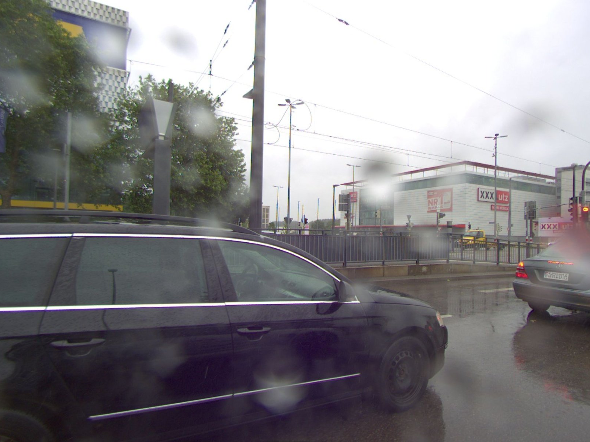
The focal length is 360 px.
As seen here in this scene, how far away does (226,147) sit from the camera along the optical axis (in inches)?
1493

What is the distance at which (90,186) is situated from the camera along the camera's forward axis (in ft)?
103

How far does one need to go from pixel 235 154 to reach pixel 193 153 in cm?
480

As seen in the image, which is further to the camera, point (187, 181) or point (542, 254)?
point (187, 181)

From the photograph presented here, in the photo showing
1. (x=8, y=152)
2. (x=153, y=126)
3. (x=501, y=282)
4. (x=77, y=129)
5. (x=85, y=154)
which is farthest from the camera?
(x=8, y=152)

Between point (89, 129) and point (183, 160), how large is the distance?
35.9 feet

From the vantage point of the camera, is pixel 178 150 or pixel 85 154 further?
pixel 178 150

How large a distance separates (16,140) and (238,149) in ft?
64.3

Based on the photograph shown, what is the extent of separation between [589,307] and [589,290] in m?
0.26

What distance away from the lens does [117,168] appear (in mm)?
34807

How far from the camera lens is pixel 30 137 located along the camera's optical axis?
28855 mm

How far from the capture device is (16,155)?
3143 cm

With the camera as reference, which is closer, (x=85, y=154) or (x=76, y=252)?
(x=76, y=252)

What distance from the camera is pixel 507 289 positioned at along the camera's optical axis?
6.39 meters

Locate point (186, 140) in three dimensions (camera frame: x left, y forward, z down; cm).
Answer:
(1087, 3633, -773)

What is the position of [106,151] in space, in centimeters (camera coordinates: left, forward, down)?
(1597, 3089, -565)

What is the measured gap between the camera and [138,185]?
3479 cm

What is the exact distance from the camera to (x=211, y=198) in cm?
3649

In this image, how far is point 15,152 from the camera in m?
31.4

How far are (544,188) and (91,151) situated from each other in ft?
107

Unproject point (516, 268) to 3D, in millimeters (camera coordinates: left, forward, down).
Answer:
(-4022, 6555, 826)

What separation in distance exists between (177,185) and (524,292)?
33.2 metres

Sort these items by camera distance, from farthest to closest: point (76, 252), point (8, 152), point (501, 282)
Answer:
1. point (8, 152)
2. point (501, 282)
3. point (76, 252)
